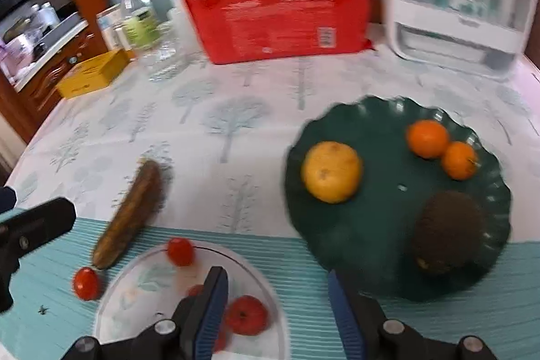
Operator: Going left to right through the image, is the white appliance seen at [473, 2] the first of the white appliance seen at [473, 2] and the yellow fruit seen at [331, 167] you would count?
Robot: no
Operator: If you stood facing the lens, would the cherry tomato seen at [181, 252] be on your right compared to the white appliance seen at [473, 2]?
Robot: yes
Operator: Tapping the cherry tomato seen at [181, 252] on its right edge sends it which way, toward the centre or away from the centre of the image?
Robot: away from the centre
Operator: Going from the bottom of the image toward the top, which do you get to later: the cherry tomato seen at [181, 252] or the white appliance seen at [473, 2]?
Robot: the white appliance
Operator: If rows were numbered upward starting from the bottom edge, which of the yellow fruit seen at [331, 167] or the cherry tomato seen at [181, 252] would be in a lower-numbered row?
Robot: the cherry tomato
